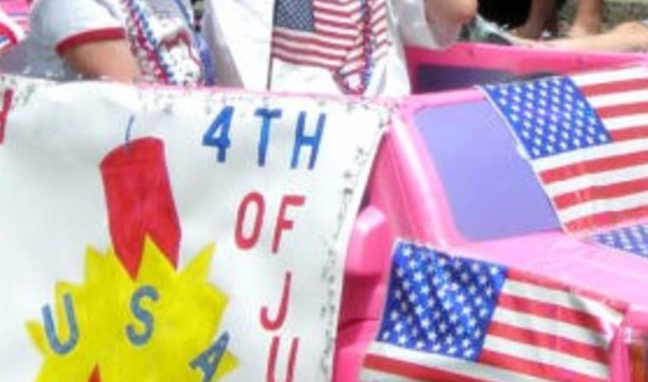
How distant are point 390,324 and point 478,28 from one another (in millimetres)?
1645

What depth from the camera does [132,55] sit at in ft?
17.6

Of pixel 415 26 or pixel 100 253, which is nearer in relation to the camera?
pixel 100 253

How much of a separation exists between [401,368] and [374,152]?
17.3 inches

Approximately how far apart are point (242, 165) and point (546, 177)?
62 cm

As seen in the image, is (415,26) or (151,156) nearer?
(151,156)

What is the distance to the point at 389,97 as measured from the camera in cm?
534

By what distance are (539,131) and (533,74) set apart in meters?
0.45

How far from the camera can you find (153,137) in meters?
5.03

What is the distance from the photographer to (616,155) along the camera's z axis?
5147 millimetres

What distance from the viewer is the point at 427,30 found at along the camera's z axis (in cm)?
596

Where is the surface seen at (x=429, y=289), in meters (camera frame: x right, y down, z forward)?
(0.20, 0.19, 4.73)

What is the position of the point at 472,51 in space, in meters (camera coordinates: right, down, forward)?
(0.35, -0.33, 5.96)

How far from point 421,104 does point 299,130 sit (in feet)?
0.91

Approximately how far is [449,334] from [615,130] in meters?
0.74

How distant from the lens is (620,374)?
450 centimetres

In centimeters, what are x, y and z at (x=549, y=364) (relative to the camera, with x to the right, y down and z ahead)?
(41, 32, 455)

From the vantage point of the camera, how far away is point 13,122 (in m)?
5.21

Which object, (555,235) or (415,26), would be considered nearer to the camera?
(555,235)

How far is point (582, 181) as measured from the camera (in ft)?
16.7

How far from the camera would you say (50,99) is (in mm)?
5174
